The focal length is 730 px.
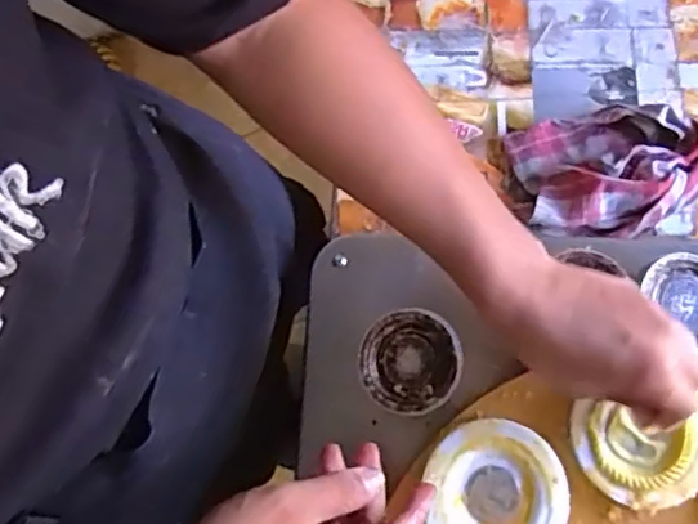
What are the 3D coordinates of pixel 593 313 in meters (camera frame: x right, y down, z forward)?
(0.144, 0.030, 0.425)

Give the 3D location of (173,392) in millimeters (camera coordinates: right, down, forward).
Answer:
(-100, 73, 453)

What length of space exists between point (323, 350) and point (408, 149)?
269 mm

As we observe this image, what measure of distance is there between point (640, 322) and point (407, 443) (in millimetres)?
243

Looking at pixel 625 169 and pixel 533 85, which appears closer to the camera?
pixel 625 169

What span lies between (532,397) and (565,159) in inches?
9.71

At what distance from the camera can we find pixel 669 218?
0.655m

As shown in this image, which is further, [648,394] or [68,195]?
[648,394]

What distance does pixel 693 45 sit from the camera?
0.683 m

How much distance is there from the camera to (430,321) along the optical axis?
0.558 metres

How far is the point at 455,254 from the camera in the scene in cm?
43.4

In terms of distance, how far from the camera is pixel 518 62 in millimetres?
701

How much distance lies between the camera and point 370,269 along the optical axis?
0.631m

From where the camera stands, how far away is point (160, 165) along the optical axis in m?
0.406

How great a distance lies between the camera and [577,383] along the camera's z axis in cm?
44.4

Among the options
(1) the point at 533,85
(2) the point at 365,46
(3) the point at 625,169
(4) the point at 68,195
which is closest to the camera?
(4) the point at 68,195

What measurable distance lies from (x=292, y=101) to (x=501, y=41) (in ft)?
1.243

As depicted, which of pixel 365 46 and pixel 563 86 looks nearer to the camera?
pixel 365 46

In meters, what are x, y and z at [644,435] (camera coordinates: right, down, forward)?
(0.209, 0.121, 0.513)

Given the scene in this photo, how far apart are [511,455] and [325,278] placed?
211mm

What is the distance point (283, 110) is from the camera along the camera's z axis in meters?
0.409

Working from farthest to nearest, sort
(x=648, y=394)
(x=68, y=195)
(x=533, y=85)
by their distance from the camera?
(x=533, y=85)
(x=648, y=394)
(x=68, y=195)

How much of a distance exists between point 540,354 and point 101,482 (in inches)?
10.17
